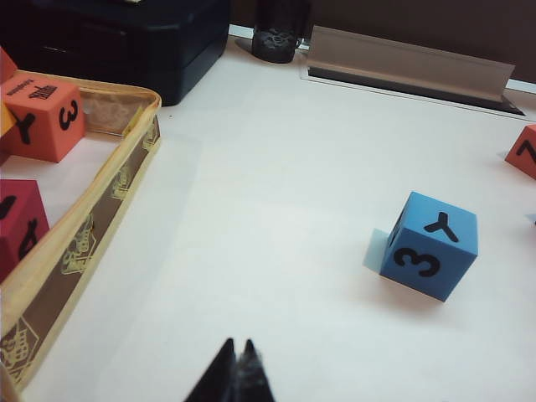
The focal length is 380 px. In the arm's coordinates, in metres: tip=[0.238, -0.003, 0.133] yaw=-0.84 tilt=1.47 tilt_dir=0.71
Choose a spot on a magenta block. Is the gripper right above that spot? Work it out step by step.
Magenta block: pixel (20, 223)
Where the gripper would land: below the image
Error right in the image ≈ -0.123 m
Error up in the image ≈ 0.107 m
Image right, in the arm's axes = (cos(yaw), sin(yaw)) = (cos(-0.84), sin(-0.84)) = (0.667, -0.745)
Image up, in the arm's axes = (-sin(yaw), cos(yaw)) = (0.745, 0.667)
Move = error right × image right + error up × image up = -0.123 × (0.667, -0.745) + 0.107 × (0.745, 0.667) = (-0.002, 0.163) m
Goal = tip + move = (0.238, -0.003) + (-0.002, 0.163) = (0.236, 0.160) m
Distance to move = √((-0.002)² + 0.163²) = 0.163 m
Lined up (within 0.02 m)? 0.163 ≥ 0.02, so no
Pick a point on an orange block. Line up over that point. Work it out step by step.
Orange block: pixel (41, 117)
Where the gripper would land: below the image
Error right in the image ≈ -0.171 m
Error up in the image ≈ 0.229 m
Image right, in the arm's axes = (cos(yaw), sin(yaw)) = (cos(-0.84), sin(-0.84)) = (0.667, -0.745)
Image up, in the arm's axes = (-sin(yaw), cos(yaw)) = (0.745, 0.667)
Move = error right × image right + error up × image up = -0.171 × (0.667, -0.745) + 0.229 × (0.745, 0.667) = (0.057, 0.280) m
Goal = tip + move = (0.238, -0.003) + (0.057, 0.280) = (0.295, 0.277) m
Distance to move = √(0.057² + 0.280²) = 0.286 m
Lined up to begin with (within 0.02 m)? 0.286 ≥ 0.02, so no
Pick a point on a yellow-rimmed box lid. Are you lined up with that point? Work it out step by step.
Yellow-rimmed box lid: pixel (83, 244)
Where the gripper would land: below the image
Error right in the image ≈ -0.099 m
Error up in the image ≈ 0.123 m
Image right, in the arm's axes = (cos(yaw), sin(yaw)) = (cos(-0.84), sin(-0.84)) = (0.667, -0.745)
Image up, in the arm's axes = (-sin(yaw), cos(yaw)) = (0.745, 0.667)
Move = error right × image right + error up × image up = -0.099 × (0.667, -0.745) + 0.123 × (0.745, 0.667) = (0.026, 0.156) m
Goal = tip + move = (0.238, -0.003) + (0.026, 0.156) = (0.264, 0.153) m
Distance to move = √(0.026² + 0.156²) = 0.158 m
Lined up (within 0.02 m)? 0.158 ≥ 0.02, so no
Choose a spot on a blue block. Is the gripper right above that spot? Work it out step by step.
Blue block: pixel (430, 245)
Where the gripper would land: below the image
Error right in the image ≈ 0.125 m
Error up in the image ≈ 0.142 m
Image right, in the arm's axes = (cos(yaw), sin(yaw)) = (cos(-0.84), sin(-0.84)) = (0.667, -0.745)
Image up, in the arm's axes = (-sin(yaw), cos(yaw)) = (0.745, 0.667)
Move = error right × image right + error up × image up = 0.125 × (0.667, -0.745) + 0.142 × (0.745, 0.667) = (0.189, 0.002) m
Goal = tip + move = (0.238, -0.003) + (0.189, 0.002) = (0.427, -0.001) m
Distance to move = √(0.189² + 0.002²) = 0.189 m
Lined up (within 0.02 m)? 0.189 ≥ 0.02, so no
